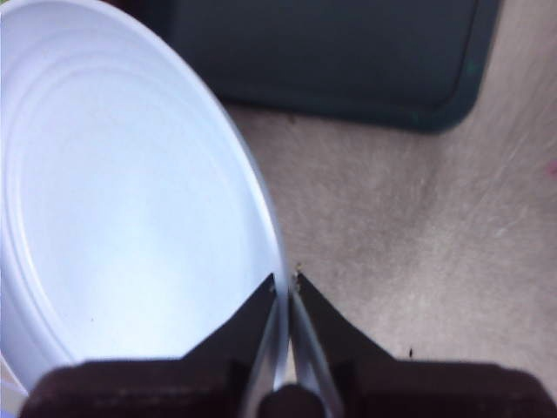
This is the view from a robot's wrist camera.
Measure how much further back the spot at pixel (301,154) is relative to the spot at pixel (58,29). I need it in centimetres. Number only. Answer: 11.6
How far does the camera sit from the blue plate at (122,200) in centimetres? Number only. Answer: 17.8
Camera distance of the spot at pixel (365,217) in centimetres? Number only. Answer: 25.3
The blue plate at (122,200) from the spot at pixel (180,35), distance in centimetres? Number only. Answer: 16.8
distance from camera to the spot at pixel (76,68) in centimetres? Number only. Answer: 16.1
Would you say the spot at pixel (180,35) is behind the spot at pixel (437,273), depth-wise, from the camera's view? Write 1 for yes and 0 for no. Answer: 1
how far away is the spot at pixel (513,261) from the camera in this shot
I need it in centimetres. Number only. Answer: 22.7
